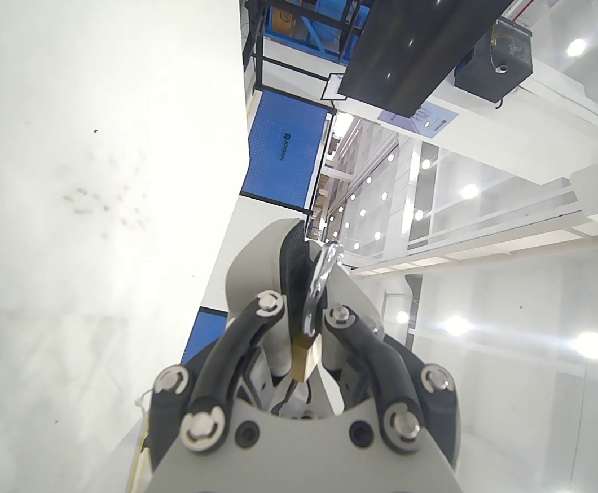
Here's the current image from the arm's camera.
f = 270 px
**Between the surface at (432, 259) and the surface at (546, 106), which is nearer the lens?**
the surface at (546, 106)

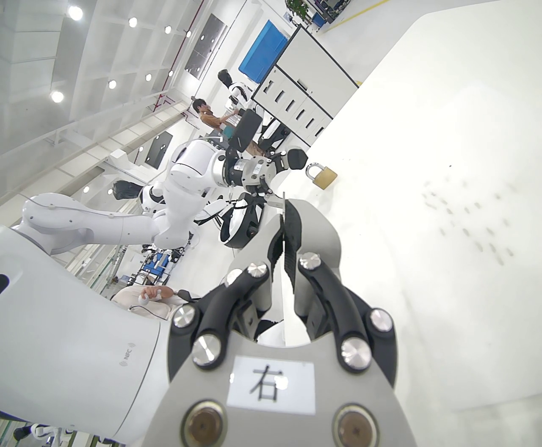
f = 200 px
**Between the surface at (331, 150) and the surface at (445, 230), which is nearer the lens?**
the surface at (445, 230)

